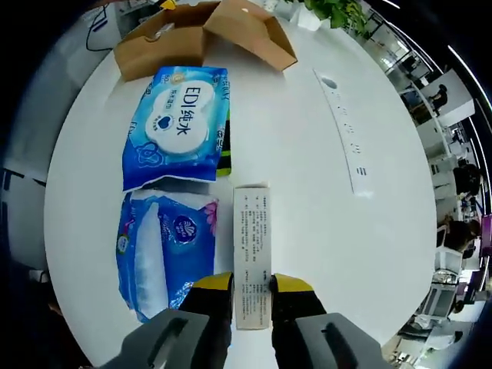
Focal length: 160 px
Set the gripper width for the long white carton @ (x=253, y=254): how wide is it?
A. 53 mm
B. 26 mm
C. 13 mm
B
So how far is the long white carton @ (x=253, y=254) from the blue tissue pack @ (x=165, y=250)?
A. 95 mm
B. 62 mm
B
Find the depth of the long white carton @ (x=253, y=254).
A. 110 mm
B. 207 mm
A
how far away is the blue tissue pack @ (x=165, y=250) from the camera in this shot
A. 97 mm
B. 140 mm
A
